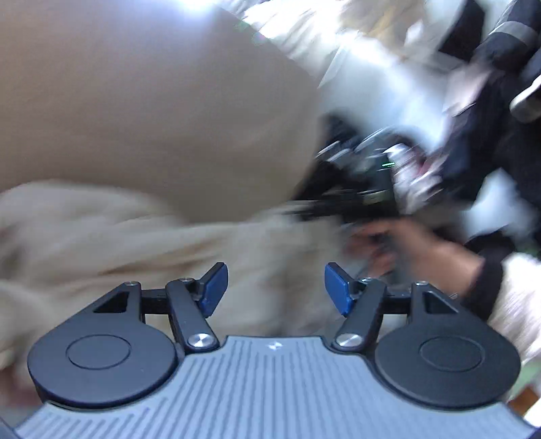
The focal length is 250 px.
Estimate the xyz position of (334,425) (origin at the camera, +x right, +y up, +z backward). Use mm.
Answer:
(12, -41, -37)

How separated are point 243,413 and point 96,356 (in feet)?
0.146

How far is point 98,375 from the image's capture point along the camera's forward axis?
0.143 feet

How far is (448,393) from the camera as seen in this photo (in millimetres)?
38

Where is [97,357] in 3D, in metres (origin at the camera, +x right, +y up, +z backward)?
(-0.049, -0.038, -0.049)

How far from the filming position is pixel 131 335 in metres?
0.061

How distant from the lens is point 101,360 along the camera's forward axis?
0.049 m

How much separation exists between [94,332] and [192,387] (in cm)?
3.9

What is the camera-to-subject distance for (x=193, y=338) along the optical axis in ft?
0.209

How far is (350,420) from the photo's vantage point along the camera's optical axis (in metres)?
0.037

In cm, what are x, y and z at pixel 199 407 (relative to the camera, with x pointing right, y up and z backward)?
(-1.6, -4.0, -4.2)

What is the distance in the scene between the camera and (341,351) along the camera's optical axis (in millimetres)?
61

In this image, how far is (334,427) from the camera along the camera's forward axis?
36 millimetres

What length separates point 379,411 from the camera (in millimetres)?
39
